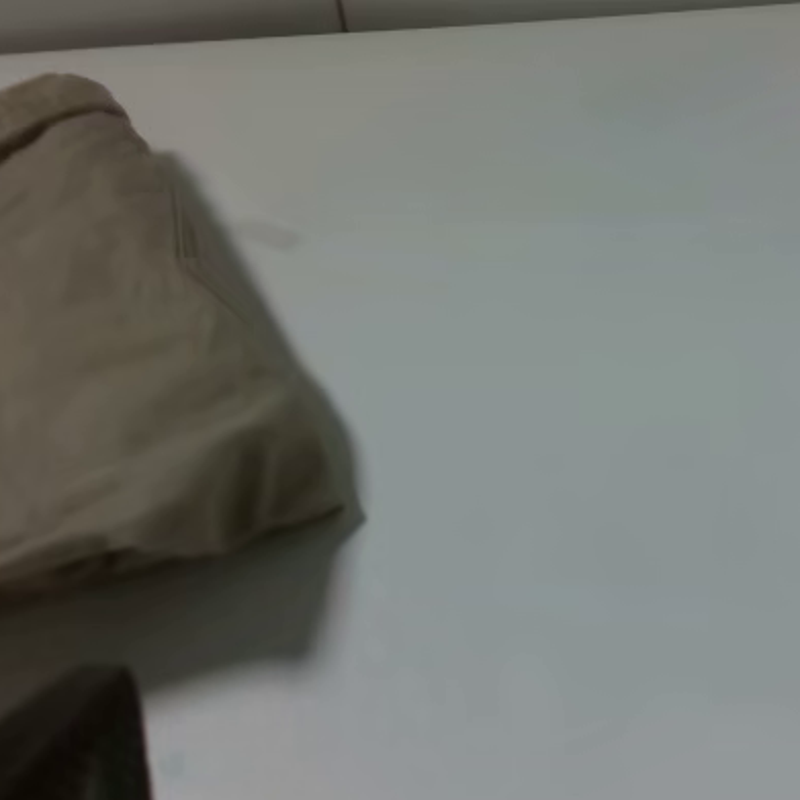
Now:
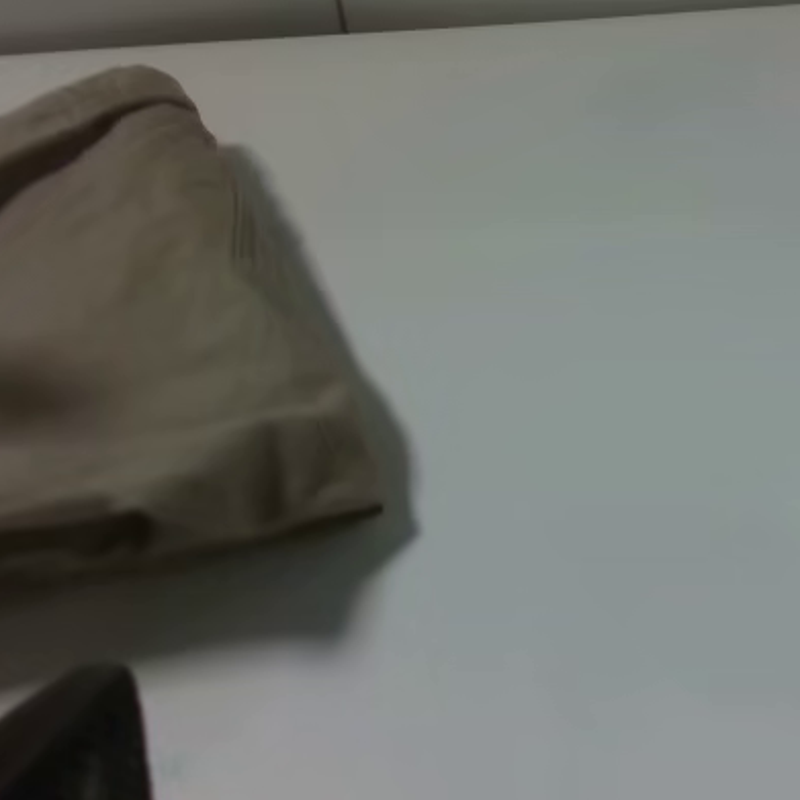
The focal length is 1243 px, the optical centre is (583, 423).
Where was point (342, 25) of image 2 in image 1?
[342, 24]
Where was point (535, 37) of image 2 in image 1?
[533, 36]
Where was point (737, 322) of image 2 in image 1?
[736, 321]
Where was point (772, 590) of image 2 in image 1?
[771, 590]
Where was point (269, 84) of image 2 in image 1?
[266, 83]
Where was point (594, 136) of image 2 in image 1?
[592, 134]
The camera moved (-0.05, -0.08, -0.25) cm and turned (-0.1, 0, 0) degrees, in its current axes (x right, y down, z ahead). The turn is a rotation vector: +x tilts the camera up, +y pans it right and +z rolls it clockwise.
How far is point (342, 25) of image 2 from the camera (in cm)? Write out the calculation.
Same point in image 1: (342, 24)
Lens distortion: small
Without the rotation = (342, 24) rotated by (0.1, 0, 0) degrees = (342, 22)
Parallax in y = 22 - 25 = -3 px, too small to triangulate
Depth ≈ 68.6 cm
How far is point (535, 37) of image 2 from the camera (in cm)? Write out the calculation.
Same point in image 1: (533, 36)
Lens distortion: small
Without the rotation = (533, 36) rotated by (0.1, 0, 0) degrees = (533, 34)
Parallax in y = 34 - 37 = -3 px, too small to triangulate
Depth ≈ 67.3 cm
